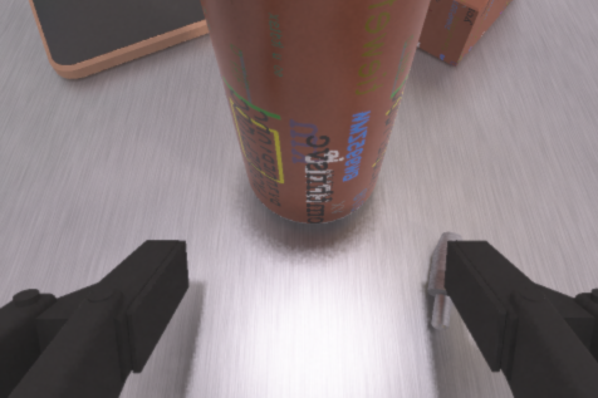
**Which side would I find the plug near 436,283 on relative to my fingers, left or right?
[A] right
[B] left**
[A]

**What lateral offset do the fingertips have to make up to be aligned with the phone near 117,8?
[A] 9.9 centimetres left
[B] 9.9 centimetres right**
[A]

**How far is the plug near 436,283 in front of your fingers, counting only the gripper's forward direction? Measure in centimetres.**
1.3 centimetres

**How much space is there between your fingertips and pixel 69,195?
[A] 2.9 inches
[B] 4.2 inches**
[B]

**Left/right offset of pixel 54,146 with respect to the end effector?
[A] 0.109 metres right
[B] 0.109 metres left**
[B]

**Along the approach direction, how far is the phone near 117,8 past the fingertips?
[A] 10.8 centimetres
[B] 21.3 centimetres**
[A]

